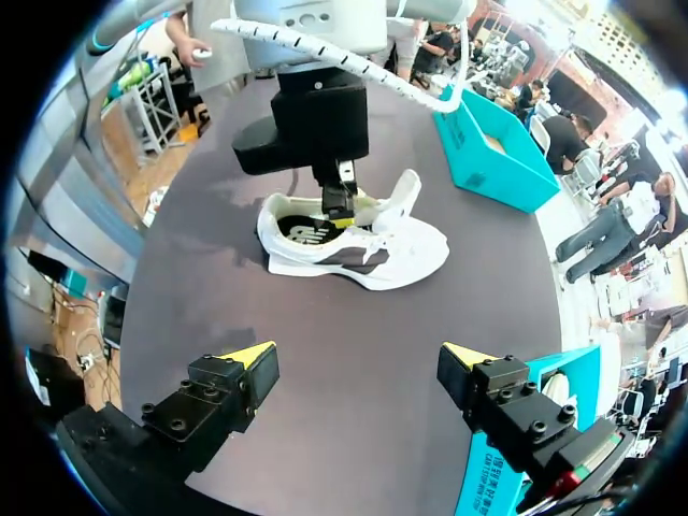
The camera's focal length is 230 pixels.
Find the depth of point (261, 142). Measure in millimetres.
approximately 146 millimetres
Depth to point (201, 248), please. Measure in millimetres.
approximately 313 millimetres
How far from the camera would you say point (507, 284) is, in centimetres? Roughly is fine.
approximately 41 centimetres
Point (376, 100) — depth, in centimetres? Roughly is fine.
approximately 58 centimetres
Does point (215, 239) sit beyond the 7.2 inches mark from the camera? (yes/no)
yes
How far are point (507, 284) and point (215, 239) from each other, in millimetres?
approximately 575 millimetres
